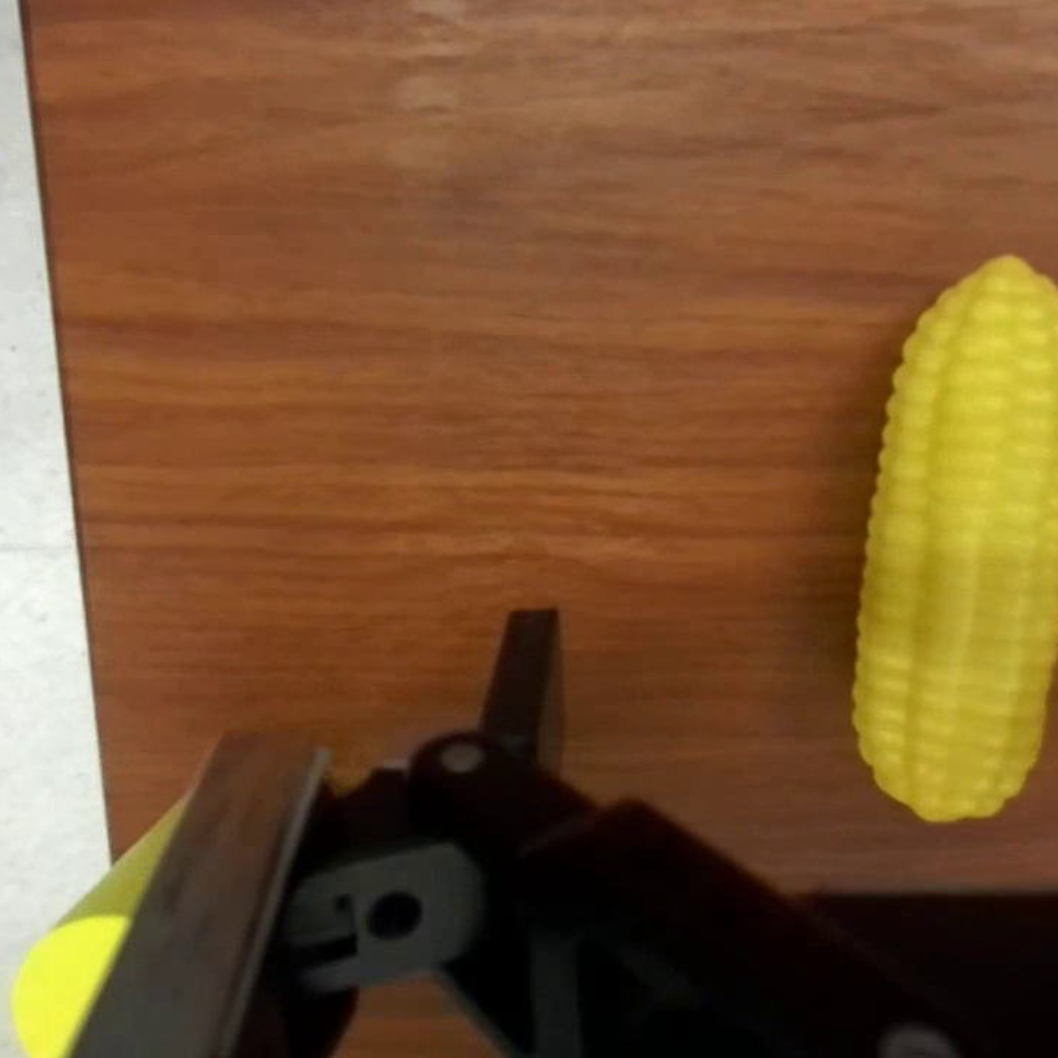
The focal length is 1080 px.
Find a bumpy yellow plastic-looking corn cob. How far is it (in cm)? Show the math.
Pixel: (989, 409)
Endpoints: (927, 818), (1016, 259)
Size in pixels = √((1016 − 927)² + (818 − 259)²) = 566 px
Real size ≈ 9.1 cm
Depth = focal length × real size ÷ size in pixels = 1080 × 9.1 ÷ 566 = 17.4 cm
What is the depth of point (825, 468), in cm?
20.4
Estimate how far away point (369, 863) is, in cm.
10.8
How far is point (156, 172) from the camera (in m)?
0.199
